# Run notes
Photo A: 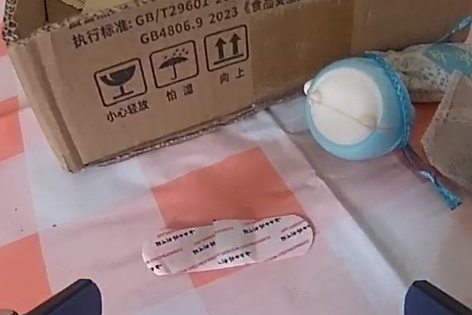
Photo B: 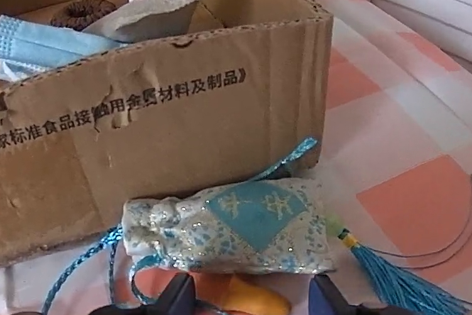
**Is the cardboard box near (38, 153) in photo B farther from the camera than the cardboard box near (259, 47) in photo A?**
nope

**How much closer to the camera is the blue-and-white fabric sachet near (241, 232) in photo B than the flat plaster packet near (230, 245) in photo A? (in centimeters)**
2.5cm

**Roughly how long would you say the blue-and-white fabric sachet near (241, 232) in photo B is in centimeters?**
7.5cm

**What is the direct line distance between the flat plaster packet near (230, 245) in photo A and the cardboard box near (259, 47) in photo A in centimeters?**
8.9cm

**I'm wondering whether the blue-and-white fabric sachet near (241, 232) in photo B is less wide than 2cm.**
nope

